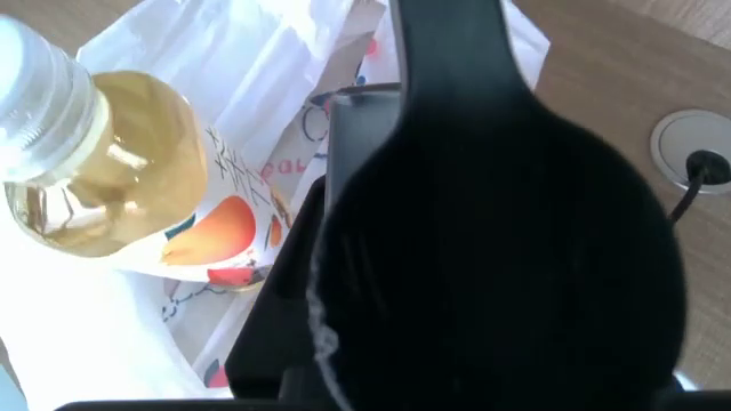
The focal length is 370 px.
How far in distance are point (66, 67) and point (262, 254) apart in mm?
111

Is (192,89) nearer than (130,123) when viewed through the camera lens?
No

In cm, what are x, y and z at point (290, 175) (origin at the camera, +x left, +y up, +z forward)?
(5.0, 1.8, 25.2)

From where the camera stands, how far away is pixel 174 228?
0.133 meters

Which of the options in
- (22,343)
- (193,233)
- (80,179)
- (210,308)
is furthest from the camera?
(210,308)

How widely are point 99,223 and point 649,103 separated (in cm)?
30.7

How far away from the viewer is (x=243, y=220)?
0.162 m

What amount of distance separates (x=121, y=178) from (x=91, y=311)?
111 millimetres

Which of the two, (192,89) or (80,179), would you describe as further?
(192,89)

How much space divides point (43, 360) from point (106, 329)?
30 millimetres

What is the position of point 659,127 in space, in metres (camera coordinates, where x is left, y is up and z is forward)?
(-0.187, 0.048, 0.236)

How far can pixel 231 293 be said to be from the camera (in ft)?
0.775

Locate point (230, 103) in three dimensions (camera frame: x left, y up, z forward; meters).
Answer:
(0.092, 0.068, 0.257)

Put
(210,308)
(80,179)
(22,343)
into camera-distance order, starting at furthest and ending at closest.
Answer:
(210,308), (22,343), (80,179)

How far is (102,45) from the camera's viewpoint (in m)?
0.234

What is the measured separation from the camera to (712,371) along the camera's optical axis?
18.6cm

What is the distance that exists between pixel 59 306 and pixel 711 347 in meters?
0.329

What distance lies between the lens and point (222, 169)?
149 millimetres

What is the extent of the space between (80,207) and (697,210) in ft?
0.966

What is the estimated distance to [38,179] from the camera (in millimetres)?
102

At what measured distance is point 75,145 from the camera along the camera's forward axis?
103 millimetres

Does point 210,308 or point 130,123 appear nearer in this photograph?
point 130,123

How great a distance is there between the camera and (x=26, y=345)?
0.179 m
